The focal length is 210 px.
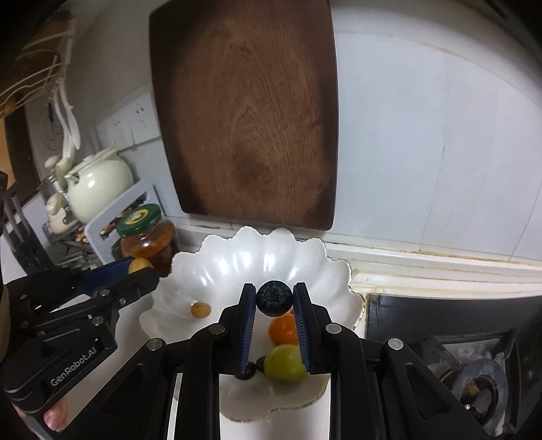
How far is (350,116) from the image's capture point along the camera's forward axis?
0.213 m

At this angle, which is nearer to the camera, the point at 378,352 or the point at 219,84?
the point at 378,352

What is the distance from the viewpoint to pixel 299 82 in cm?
18.2

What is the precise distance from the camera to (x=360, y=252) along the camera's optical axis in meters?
0.315

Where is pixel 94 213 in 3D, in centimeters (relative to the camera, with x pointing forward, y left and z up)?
(28.1, 33.4, 3.6)

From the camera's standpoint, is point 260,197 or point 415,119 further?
point 260,197

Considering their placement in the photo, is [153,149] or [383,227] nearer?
[383,227]

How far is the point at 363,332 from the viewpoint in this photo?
0.245m

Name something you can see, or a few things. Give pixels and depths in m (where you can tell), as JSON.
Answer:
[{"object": "orange fruit", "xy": [283, 328], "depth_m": 0.228}, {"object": "gas stove", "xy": [451, 355]}, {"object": "green-lidded jar", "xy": [149, 234], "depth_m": 0.271}, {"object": "white scalloped dish", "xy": [237, 261], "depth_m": 0.341}, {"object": "green grape", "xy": [284, 364], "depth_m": 0.180}, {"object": "small yellow fruit", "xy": [201, 310], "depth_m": 0.273}]

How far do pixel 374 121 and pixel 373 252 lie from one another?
7.91 inches

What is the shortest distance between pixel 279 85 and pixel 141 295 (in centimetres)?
23.9

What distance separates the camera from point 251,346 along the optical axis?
0.245m

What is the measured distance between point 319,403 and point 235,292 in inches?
8.17

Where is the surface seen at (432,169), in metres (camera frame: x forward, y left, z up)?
(0.210, -0.210, 0.084)

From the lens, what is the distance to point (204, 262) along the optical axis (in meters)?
0.327

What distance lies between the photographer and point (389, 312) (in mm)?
256

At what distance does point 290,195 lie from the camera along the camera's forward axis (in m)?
0.270

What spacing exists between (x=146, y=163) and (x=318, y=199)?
354 millimetres
